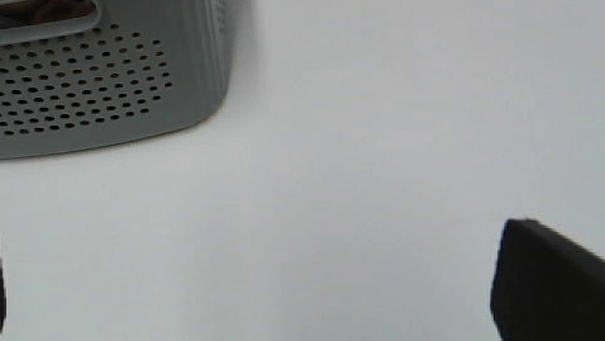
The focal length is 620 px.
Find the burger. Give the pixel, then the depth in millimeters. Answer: Burger not found.
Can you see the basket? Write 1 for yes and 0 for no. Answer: 1
